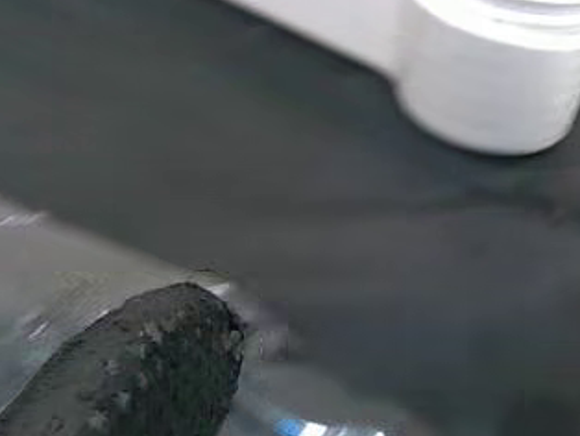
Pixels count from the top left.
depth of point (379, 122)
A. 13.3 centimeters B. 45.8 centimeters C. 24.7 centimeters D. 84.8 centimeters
C. 24.7 centimeters
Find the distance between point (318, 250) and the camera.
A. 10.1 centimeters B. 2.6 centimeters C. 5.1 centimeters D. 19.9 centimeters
D. 19.9 centimeters
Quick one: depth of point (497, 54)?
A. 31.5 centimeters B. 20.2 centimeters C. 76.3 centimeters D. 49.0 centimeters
B. 20.2 centimeters
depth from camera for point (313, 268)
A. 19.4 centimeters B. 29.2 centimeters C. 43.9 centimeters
A. 19.4 centimeters
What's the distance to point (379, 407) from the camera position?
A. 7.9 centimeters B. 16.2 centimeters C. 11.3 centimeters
B. 16.2 centimeters
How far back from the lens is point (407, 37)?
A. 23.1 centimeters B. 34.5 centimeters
A. 23.1 centimeters
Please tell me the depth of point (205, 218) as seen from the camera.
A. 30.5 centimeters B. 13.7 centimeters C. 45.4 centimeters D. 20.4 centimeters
D. 20.4 centimeters
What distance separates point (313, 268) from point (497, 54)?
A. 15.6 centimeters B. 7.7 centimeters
B. 7.7 centimeters
